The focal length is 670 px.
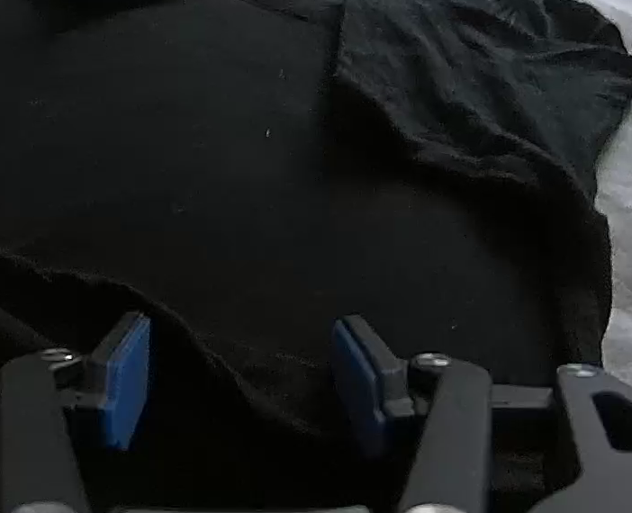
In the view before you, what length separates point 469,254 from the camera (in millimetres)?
203

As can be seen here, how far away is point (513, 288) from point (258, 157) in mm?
92

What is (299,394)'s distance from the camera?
0.14m

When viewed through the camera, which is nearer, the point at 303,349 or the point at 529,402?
the point at 529,402

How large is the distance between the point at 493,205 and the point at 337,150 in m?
0.06

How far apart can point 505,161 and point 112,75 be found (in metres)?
0.15

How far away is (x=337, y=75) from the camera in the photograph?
9.58 inches

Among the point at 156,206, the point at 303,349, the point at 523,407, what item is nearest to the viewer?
the point at 523,407

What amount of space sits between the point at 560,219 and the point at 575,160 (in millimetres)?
47

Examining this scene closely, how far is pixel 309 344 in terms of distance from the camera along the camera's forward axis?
17.4 centimetres

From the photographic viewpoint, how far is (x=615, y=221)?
0.23 metres

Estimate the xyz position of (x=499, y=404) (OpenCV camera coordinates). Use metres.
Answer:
(0.026, 0.021, 0.090)

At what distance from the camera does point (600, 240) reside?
0.643 feet

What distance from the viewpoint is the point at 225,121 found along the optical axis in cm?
22.7

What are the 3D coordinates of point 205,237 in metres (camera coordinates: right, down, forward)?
(-0.032, -0.005, 0.191)

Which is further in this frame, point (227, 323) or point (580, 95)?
point (580, 95)

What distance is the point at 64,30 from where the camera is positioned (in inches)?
9.79

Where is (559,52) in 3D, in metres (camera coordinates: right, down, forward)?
(0.122, -0.096, 0.302)

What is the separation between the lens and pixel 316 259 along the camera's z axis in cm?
19.3

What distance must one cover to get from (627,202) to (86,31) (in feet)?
0.75

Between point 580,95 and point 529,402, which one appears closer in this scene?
point 529,402

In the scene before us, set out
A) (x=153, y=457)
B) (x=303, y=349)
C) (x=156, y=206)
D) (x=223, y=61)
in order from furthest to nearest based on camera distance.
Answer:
(x=223, y=61), (x=156, y=206), (x=303, y=349), (x=153, y=457)

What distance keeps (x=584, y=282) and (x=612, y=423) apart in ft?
0.39
